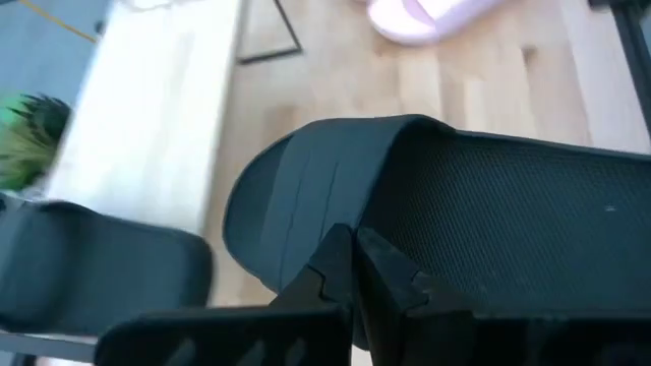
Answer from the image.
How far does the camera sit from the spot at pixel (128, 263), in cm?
23.1 centimeters.
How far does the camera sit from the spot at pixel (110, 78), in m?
0.355 meters.
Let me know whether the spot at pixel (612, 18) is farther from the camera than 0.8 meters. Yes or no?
No.
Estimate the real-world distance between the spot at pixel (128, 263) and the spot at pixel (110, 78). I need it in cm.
23.3 centimeters.
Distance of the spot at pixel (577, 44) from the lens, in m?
0.367 meters.
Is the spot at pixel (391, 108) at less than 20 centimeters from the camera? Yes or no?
No.
